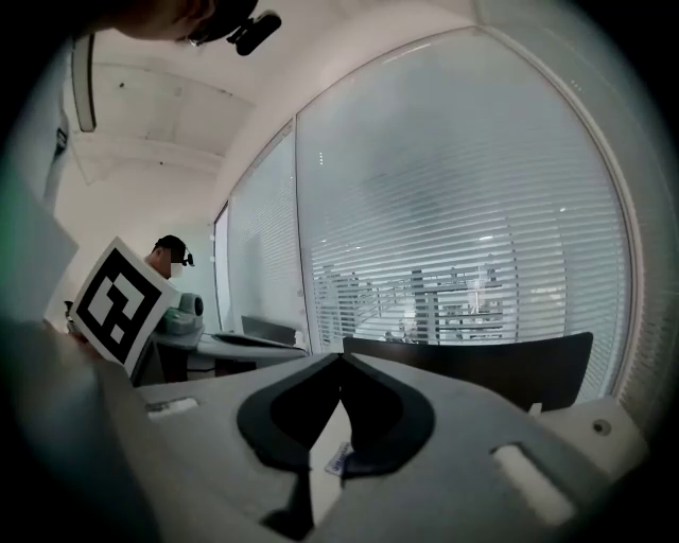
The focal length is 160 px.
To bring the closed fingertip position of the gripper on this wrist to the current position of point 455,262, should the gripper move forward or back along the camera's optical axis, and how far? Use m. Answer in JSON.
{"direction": "forward", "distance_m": 0.265}

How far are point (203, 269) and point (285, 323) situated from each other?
190.3 centimetres

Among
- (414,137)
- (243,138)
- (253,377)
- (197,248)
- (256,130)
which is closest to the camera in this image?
(253,377)

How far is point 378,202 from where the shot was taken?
50.2 centimetres

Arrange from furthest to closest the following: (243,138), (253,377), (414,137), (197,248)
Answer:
(197,248) > (243,138) > (414,137) > (253,377)

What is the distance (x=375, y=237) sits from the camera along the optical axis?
0.515m

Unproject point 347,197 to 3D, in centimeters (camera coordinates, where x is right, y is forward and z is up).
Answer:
(2.5, 57.6, 27.5)

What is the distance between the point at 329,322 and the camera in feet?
2.116

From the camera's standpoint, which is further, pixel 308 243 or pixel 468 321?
pixel 308 243

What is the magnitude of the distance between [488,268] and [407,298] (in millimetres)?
235

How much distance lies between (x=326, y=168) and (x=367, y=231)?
37.1cm

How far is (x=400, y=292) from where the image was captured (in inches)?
18.33

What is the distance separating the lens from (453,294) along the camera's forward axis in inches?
14.75

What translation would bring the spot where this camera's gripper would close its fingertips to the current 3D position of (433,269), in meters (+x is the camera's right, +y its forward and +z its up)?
(0.263, 0.301, 0.054)

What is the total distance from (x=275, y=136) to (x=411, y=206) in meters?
1.146

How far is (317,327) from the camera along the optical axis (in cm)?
68.6

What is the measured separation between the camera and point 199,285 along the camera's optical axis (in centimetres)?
177.8

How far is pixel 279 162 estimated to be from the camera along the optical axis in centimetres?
86.6

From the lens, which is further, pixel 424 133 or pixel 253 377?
pixel 424 133

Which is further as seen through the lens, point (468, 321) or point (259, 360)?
point (468, 321)

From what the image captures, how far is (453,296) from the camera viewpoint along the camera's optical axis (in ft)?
1.230

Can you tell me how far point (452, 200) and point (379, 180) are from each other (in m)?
0.246

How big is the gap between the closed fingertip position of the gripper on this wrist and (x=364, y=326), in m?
0.466

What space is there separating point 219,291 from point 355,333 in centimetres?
205.9

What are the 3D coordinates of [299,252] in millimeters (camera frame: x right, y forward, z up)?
(-195, 744, 82)

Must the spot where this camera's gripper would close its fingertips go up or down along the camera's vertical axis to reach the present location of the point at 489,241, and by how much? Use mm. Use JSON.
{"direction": "up", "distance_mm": 126}

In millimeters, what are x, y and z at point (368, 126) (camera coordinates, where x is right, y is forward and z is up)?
(110, 502, 565)
